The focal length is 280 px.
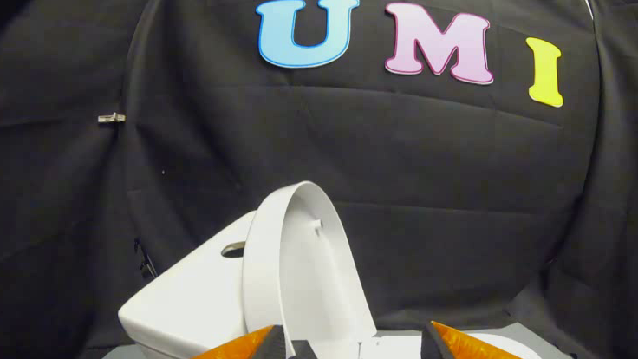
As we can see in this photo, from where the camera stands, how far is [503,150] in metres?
0.761

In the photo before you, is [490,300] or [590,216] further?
[490,300]

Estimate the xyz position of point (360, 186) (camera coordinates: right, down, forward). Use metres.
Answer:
(0.120, 0.021, 0.829)

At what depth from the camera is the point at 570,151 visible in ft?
2.405

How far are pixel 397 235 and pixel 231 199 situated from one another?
0.548 meters

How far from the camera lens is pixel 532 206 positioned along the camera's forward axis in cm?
79.0

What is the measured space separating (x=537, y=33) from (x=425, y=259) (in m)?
1.071

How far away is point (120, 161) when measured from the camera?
0.865 m

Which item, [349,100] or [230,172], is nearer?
[349,100]

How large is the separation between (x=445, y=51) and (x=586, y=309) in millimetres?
1212

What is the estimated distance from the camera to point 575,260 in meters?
0.740

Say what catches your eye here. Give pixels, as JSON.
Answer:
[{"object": "small white toilet", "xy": [193, 304]}]

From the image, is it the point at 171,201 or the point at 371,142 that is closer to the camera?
the point at 371,142

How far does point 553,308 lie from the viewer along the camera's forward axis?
30.81 inches

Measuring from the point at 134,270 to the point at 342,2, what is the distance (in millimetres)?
1370

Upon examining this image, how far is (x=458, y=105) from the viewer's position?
29.62 inches

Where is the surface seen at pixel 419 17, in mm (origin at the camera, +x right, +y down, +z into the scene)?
(289, -603, 721)

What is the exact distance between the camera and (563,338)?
64.7 cm
